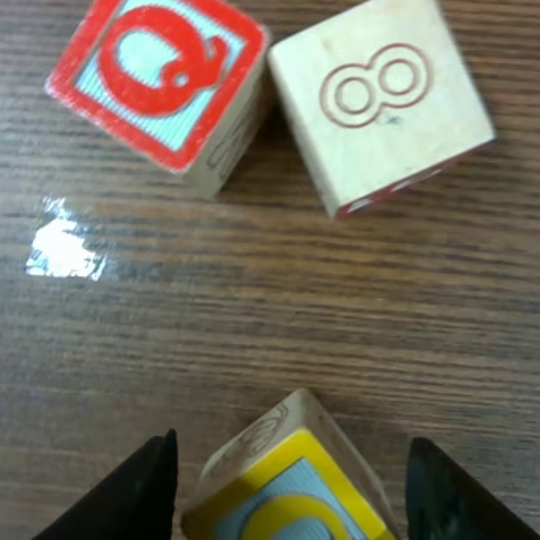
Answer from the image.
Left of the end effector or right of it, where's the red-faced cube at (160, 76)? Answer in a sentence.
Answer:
With the gripper as reference, the red-faced cube at (160, 76) sits to the left.
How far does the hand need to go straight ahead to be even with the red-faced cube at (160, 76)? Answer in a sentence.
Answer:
Moving straight along its axis, the tool tip reaches the level of the red-faced cube at (160, 76) after 2 cm.
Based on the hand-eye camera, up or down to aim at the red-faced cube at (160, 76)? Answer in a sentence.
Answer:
To point straight at the red-faced cube at (160, 76), the robot's hand shifts in its camera picture up.
